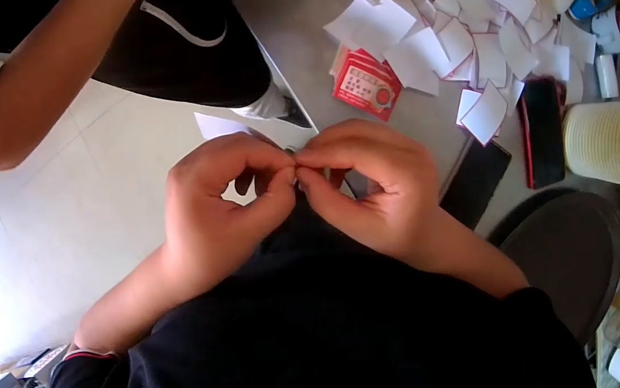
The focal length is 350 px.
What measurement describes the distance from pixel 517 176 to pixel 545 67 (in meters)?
0.173

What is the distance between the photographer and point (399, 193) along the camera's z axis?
0.675 feet

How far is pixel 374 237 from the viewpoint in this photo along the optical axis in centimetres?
22.6

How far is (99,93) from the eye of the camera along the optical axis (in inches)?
54.12

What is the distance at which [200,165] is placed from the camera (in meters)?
0.196

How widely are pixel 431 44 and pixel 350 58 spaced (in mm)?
113

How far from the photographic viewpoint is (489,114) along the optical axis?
44.2cm

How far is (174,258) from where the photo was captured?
214 mm

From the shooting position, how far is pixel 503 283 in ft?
0.894

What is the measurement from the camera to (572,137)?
0.453 meters

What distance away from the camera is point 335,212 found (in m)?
0.222

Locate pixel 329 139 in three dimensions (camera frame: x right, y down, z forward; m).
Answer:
(0.013, -0.035, 0.220)

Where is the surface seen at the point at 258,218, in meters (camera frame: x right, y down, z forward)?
(-0.031, 0.015, 0.208)

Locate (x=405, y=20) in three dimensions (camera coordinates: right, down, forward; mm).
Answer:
(132, -219, 401)
